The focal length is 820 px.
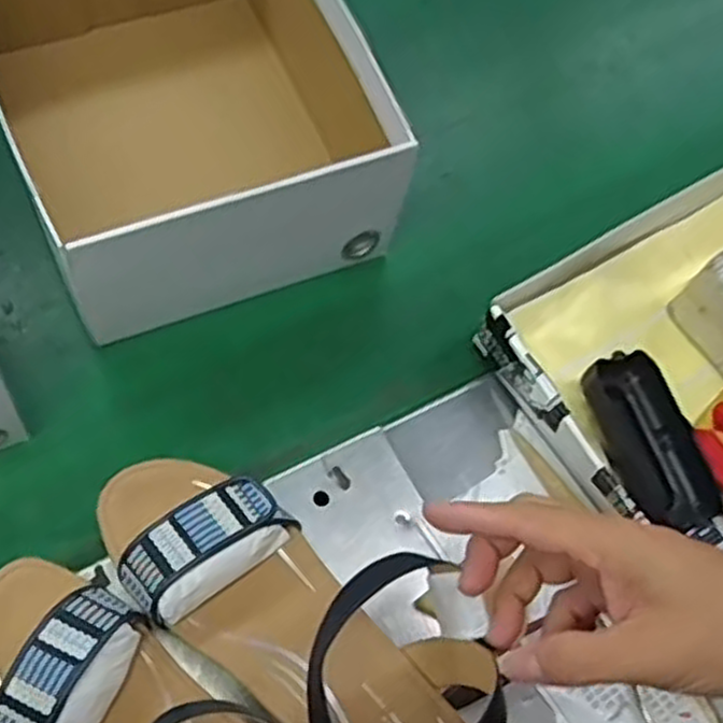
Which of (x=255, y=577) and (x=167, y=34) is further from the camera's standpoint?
(x=167, y=34)

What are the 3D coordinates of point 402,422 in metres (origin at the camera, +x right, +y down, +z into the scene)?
(0.024, 0.041, 0.521)

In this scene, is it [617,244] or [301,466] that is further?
[617,244]

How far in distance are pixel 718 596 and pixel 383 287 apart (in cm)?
33.9

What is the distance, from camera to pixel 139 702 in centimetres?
37.8

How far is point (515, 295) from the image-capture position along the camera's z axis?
522mm

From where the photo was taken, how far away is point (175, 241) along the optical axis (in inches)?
20.98

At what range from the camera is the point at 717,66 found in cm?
75.3

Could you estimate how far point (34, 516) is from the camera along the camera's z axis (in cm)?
47.2

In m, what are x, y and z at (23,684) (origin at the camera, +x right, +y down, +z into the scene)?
(-0.159, 0.150, 0.350)

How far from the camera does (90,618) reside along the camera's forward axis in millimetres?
370

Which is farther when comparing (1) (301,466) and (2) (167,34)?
(2) (167,34)

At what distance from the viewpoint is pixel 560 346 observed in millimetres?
536

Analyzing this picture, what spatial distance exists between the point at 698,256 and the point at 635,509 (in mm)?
225

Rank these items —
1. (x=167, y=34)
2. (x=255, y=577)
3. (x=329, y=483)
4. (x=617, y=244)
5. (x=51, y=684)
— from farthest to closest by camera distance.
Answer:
(x=167, y=34)
(x=617, y=244)
(x=329, y=483)
(x=255, y=577)
(x=51, y=684)

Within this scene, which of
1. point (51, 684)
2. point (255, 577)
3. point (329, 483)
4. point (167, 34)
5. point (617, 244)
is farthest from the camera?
point (167, 34)

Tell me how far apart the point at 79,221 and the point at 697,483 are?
1.814 feet

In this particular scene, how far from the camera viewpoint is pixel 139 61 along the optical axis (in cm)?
72.9

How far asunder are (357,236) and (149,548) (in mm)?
268

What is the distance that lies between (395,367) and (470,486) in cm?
9.9

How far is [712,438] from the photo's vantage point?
532mm

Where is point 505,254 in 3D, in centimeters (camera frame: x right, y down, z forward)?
(10.0, -7.1, 63.7)

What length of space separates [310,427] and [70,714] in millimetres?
229
